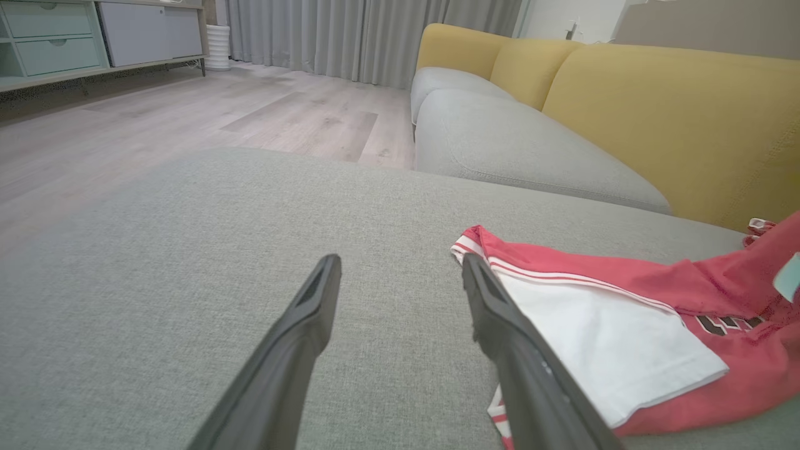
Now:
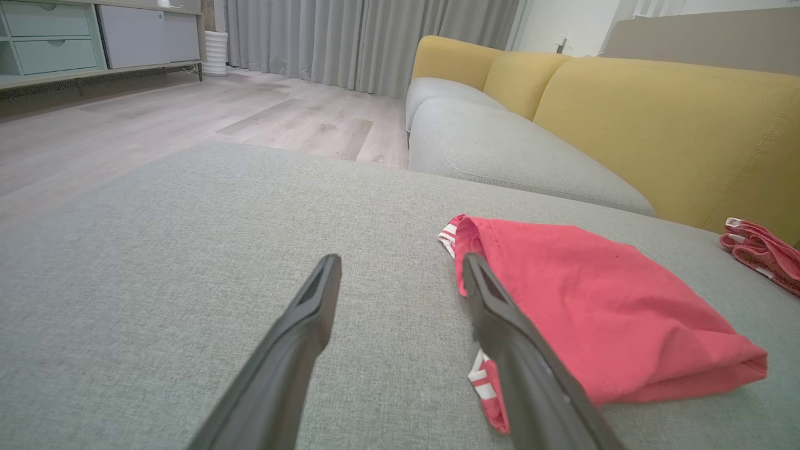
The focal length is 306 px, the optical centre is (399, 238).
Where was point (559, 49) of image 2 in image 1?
[568, 35]
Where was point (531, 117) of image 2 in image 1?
[540, 108]
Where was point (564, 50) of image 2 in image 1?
[573, 36]
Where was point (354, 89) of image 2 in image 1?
[357, 80]
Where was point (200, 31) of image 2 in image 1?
[201, 25]
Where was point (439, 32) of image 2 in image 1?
[444, 20]
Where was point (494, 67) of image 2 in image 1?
[501, 55]
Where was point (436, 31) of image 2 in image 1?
[441, 19]
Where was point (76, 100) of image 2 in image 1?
[80, 99]
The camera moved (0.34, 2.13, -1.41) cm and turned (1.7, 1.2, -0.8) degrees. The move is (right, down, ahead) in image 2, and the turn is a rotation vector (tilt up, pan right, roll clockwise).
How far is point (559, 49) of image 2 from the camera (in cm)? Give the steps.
Match in image 1: (568, 35)
Lens distortion: small
Without the rotation = (568, 35) rotated by (-1.7, -1.2, 0.8) degrees = (559, 52)
Parallax in y = 52 - 49 = 3 px, too small to triangulate
Estimated depth: about 206.6 cm
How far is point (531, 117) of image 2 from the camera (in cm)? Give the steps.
Match in image 1: (540, 108)
Lens distortion: small
Without the rotation = (540, 108) rotated by (-1.7, -1.2, 0.8) degrees = (532, 122)
Parallax in y = 122 - 117 = 5 px, too small to triangulate
Estimated depth: about 164.8 cm
